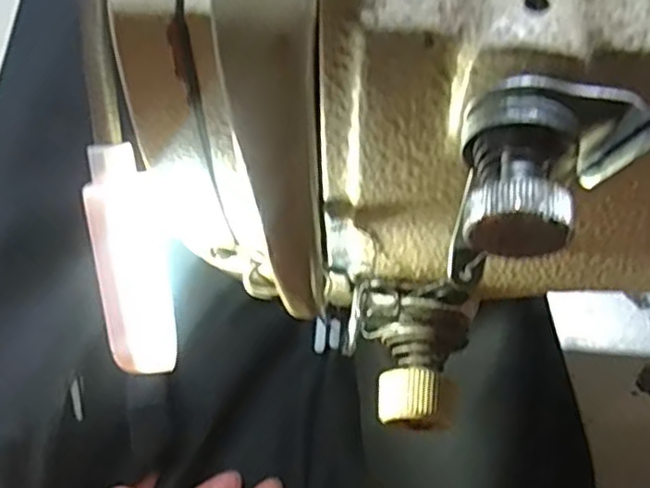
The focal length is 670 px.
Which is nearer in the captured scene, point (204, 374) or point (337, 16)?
point (337, 16)

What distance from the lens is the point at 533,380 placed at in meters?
0.266

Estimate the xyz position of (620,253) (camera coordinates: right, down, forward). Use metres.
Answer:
(0.057, 0.002, 0.131)

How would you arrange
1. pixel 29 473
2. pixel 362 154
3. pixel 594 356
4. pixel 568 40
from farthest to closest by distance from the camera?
pixel 594 356
pixel 29 473
pixel 362 154
pixel 568 40

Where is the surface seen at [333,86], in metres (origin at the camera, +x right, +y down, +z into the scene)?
(0.001, -0.026, 0.109)

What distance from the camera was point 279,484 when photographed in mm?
285

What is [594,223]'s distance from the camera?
124 mm

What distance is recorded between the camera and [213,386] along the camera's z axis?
29.2 cm

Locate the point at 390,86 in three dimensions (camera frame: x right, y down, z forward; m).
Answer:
(0.010, -0.025, 0.106)

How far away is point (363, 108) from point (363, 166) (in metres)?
0.014

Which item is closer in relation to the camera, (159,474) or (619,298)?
(159,474)

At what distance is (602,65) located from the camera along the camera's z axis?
9.7cm

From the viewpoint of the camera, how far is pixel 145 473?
0.907 ft

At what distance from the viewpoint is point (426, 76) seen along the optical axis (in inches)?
4.07

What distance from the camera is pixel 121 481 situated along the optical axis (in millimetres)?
272

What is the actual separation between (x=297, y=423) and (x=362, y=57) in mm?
224

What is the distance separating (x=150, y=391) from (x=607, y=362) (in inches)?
8.06

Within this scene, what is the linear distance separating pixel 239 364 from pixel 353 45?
220mm

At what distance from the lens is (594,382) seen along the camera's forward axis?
306mm

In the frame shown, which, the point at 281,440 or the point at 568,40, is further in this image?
the point at 281,440

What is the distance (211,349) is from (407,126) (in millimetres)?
205

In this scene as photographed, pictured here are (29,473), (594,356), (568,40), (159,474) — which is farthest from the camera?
(594,356)

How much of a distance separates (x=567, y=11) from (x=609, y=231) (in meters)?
0.048
